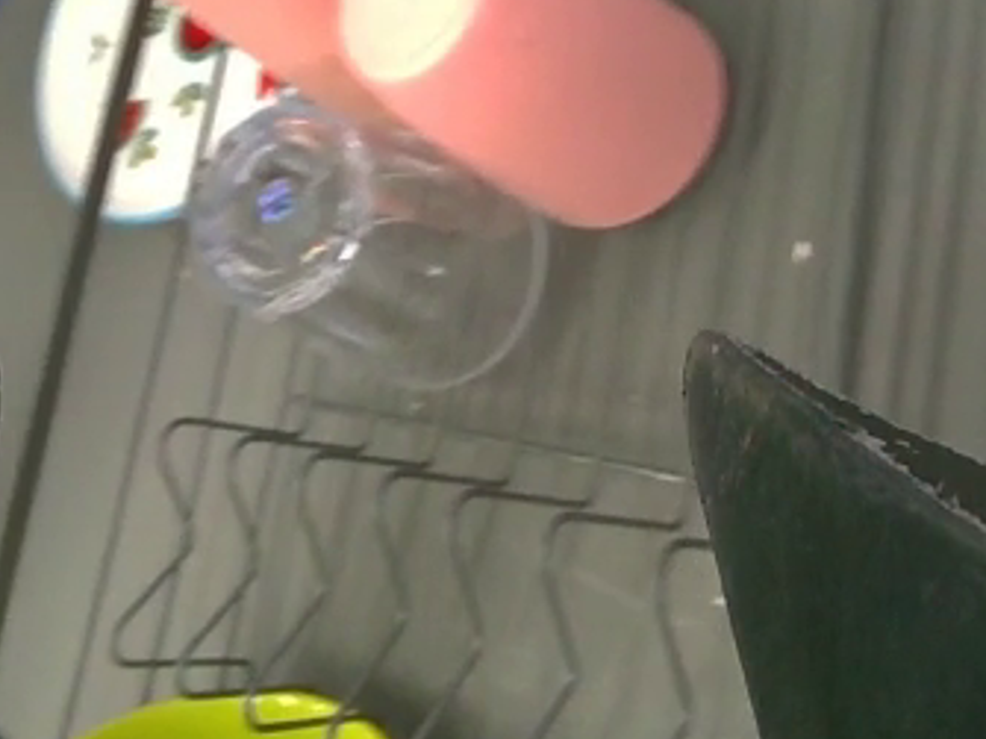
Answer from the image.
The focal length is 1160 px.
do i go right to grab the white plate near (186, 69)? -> No
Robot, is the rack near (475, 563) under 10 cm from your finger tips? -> No
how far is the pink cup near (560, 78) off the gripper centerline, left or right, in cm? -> Right 5.5 cm
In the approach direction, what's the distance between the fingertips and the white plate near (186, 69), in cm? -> ~32.5 cm
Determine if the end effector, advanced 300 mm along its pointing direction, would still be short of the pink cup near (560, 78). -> No
